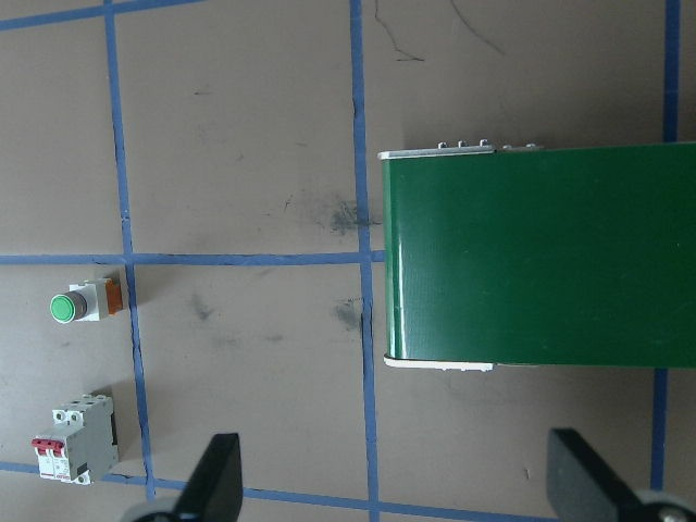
Report the depth value at point [407, 418].
Answer: 45.9 centimeters
What's the z-distance of point [314, 349] from the camera?
Answer: 47.1 centimeters
Estimate the real-world distance between point [51, 241] and point [103, 423].
Answer: 19.6 centimeters
From where this photo was taken, how far away is point [350, 127]?
Answer: 43.9 centimeters
